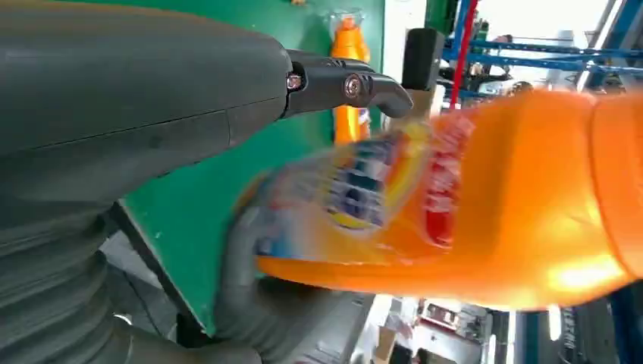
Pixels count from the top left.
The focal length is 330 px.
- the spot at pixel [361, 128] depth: 26 inches.
